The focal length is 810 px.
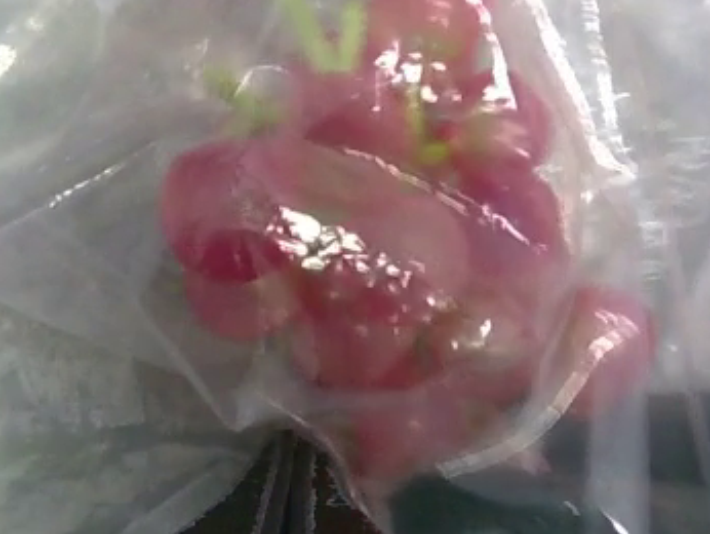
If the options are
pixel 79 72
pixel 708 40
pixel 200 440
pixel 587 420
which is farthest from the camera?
pixel 708 40

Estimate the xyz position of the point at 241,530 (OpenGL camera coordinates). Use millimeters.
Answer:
(-14, -31, -92)

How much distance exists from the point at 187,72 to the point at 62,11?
0.02 meters

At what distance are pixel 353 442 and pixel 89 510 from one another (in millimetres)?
51

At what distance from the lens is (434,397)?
0.523 ft

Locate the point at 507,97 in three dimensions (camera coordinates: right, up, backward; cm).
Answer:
(3.0, 3.3, -16.3)

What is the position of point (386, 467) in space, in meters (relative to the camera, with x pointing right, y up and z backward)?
(0.006, -0.040, -0.157)

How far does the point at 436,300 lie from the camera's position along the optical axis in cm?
15.8

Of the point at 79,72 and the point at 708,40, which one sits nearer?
the point at 79,72

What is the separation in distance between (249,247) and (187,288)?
0.043ft

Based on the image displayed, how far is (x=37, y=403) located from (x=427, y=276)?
0.246ft

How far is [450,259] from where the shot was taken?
16.0cm

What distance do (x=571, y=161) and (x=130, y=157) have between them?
3.76 inches

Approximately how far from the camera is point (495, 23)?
0.16m

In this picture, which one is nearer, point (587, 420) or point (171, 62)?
point (171, 62)

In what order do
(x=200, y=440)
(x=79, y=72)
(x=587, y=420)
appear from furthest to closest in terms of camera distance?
1. (x=587, y=420)
2. (x=200, y=440)
3. (x=79, y=72)

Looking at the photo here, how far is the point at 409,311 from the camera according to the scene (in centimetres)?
15.6

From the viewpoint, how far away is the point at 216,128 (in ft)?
0.45

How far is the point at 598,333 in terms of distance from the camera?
0.18m

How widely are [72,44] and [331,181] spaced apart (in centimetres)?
5.0

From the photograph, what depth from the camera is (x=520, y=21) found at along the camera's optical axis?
0.17 meters

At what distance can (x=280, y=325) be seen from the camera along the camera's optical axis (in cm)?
14.8

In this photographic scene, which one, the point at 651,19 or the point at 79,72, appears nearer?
the point at 79,72
